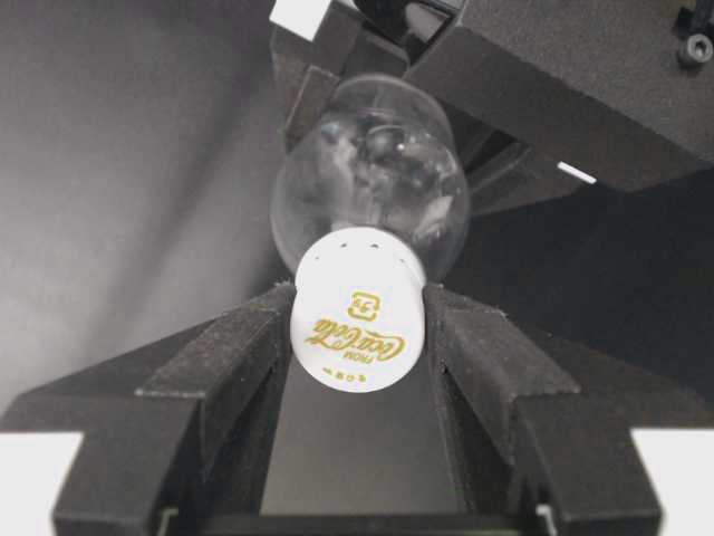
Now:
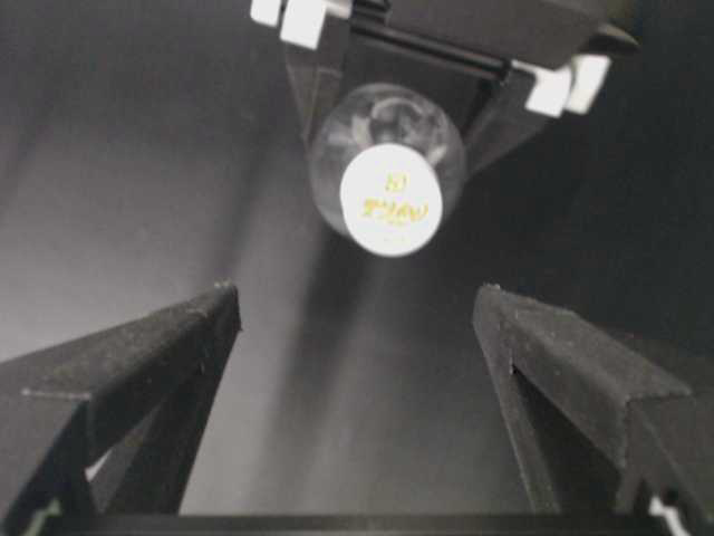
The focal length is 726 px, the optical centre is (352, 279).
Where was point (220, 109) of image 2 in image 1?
[185, 51]
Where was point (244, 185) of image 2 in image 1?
[201, 148]
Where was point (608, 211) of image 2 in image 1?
[617, 262]
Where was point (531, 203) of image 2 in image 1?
[532, 236]
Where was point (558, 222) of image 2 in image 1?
[558, 263]
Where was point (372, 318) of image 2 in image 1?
hidden
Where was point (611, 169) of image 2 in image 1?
[634, 216]
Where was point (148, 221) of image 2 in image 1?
[79, 167]
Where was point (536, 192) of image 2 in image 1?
[541, 225]
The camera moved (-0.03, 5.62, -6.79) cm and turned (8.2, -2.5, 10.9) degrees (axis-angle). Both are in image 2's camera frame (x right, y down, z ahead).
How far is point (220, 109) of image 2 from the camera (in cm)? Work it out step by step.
In image 1: (185, 51)
Lens distortion: small
With the camera's turn undone = (185, 51) rotated by (-8.2, 2.5, -10.9) degrees = (194, 193)
Shift in y = 193 − 109 = 84 px
Pixels from centre = 193 − 279 = -86 px
Depth = (focal length × move down − pixels from centre × move ahead) / shift = (726 × 5.62 − (-86) × (-6.79)) / 84 = (4080.12 − 583.94) / 84 = 3496.18 / 84 = 41.6 cm
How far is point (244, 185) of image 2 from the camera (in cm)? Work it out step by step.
In image 1: (201, 148)
Lens distortion: small
With the camera's turn undone = (201, 148) rotated by (-8.2, 2.5, -10.9) degrees = (224, 280)
Shift in y = 280 − 185 = 95 px
Pixels from centre = 280 − 279 = 1 px
Depth = (focal length × move down − pixels from centre × move ahead) / shift = (726 × 5.62 − 1 × (-6.79)) / 95 = (4080.12 − (-6.79)) / 95 = 4086.91 / 95 = 43.0 cm
